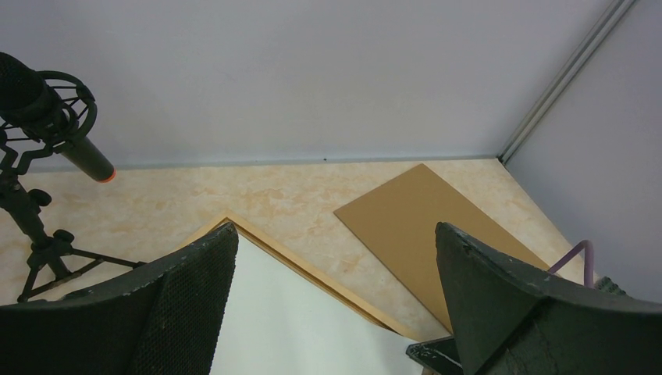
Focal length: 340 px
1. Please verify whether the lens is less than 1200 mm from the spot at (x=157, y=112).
Yes.
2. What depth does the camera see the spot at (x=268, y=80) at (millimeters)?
About 599 mm.
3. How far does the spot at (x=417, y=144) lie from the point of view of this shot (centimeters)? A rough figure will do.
About 84 cm.
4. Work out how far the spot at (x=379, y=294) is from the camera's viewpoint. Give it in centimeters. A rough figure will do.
About 56 cm.
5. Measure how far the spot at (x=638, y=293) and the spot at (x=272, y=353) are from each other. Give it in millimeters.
About 765 mm.
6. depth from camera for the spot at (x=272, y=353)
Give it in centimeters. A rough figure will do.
About 46 cm.
